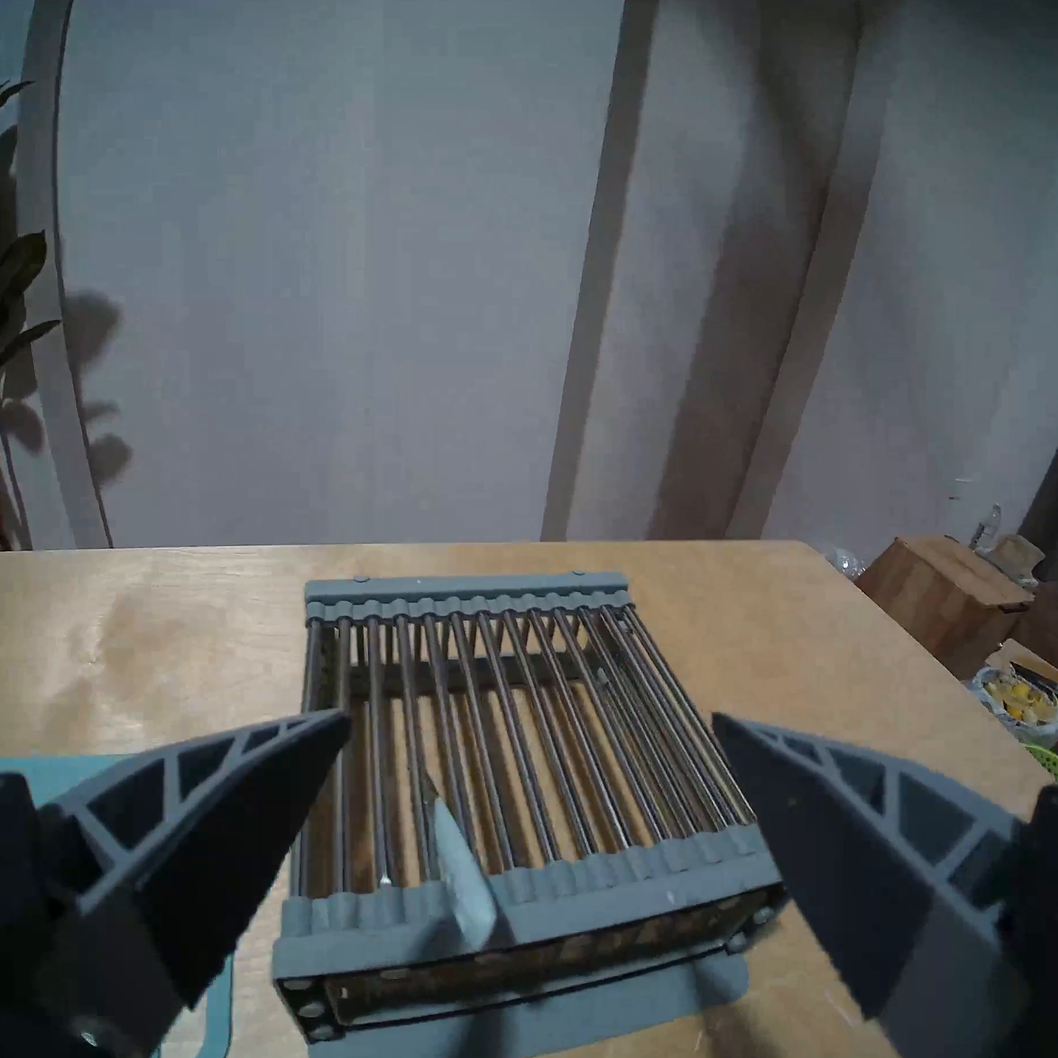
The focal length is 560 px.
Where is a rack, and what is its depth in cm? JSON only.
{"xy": [521, 751], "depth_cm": 26.3}
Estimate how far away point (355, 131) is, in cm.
118.9
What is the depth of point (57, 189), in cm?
106.4
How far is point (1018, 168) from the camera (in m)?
1.38
